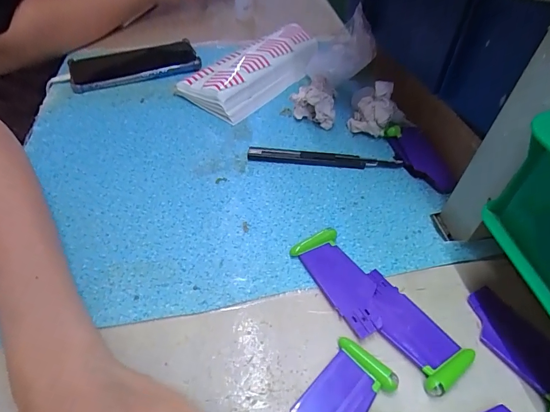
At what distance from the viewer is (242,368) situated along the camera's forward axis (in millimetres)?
240

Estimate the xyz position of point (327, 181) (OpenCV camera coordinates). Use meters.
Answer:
(0.053, -0.024, 0.360)

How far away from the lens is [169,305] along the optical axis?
0.27 meters

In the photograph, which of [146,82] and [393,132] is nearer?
[393,132]

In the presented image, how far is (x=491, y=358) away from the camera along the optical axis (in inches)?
9.73

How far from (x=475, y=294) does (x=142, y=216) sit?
0.937 ft

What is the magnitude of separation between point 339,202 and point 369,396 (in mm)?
170

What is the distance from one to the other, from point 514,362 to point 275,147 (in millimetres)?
273

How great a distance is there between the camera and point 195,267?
0.29 m

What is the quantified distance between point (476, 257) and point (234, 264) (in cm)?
20.6

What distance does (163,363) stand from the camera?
0.24 meters

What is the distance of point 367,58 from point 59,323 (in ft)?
1.27

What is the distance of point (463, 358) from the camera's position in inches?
9.47

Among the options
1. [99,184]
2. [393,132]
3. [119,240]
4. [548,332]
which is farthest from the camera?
[393,132]

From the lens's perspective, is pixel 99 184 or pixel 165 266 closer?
pixel 165 266

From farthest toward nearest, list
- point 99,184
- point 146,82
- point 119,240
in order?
point 146,82, point 99,184, point 119,240

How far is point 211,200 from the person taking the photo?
339mm

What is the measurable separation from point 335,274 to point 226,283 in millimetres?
87

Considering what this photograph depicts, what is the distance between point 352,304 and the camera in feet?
0.88

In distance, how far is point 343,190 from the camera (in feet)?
1.15

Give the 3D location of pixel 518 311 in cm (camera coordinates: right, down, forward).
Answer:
(18.4, 8.0, 27.0)

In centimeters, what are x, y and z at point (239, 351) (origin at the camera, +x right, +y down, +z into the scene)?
(-2.5, 10.1, 24.7)
